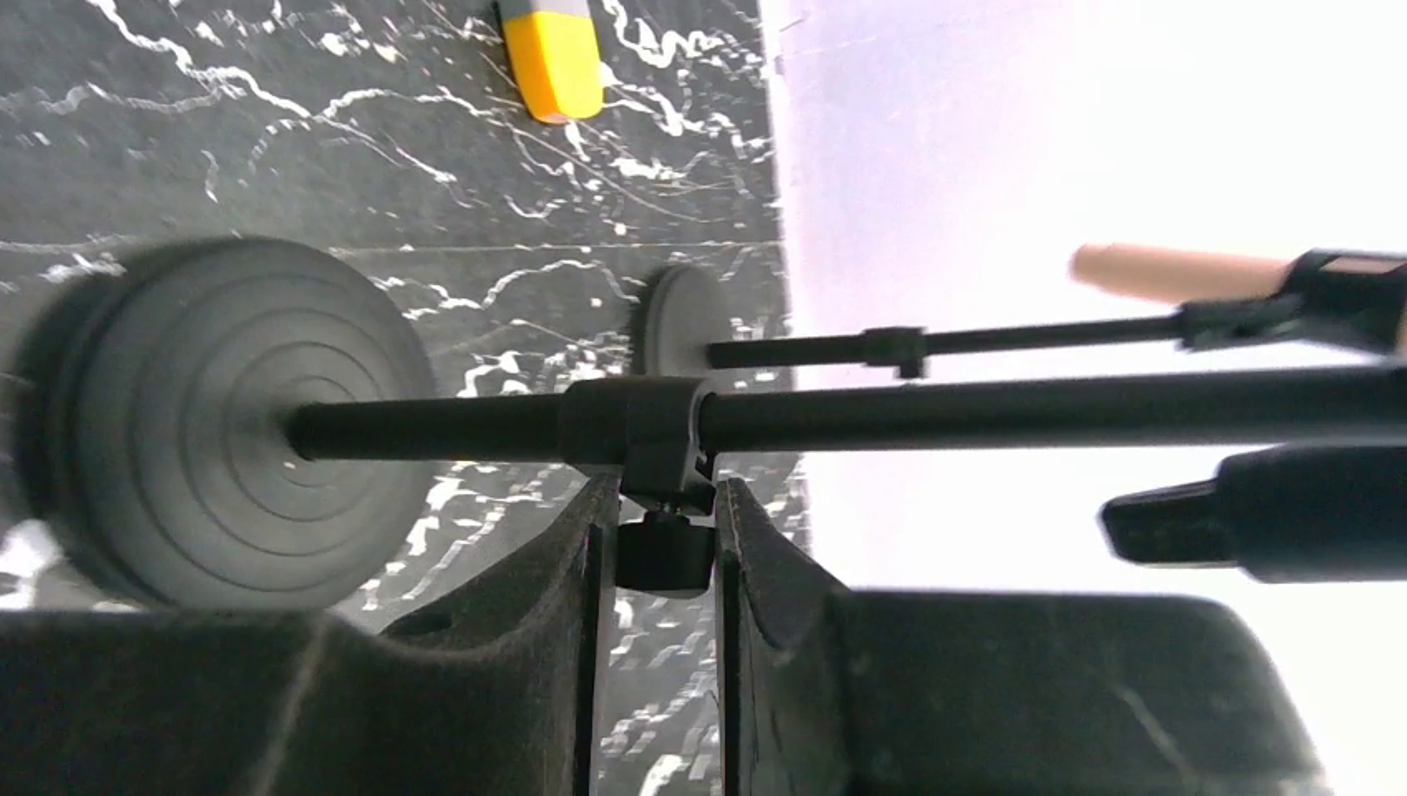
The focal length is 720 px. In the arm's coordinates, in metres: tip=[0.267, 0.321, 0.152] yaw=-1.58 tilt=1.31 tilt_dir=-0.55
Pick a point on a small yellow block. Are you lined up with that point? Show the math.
Small yellow block: at (564, 98)
Where the gripper would land if lowered straight down: (298, 490)
Gap right in the image ~ 0.109 m
Gap up in the image ~ 0.170 m
Image right, in the arm's axes = (cos(yaw), sin(yaw)) = (cos(-1.58), sin(-1.58)) = (-0.009, -1.000)
Image up, in the arm's axes = (-sin(yaw), cos(yaw)) = (1.000, -0.009)
Move = gap right * image right + gap up * image up = 0.109 * (-0.009, -1.000) + 0.170 * (1.000, -0.009) = (0.169, -0.111) m
Target = tip + move = (0.267, 0.321) + (0.169, -0.111) = (0.436, 0.210) m
Length of the move = sqrt(0.169**2 + (-0.111)**2) = 0.202 m
Lined up (within 0.02 m)? 0.202 >= 0.02, so no
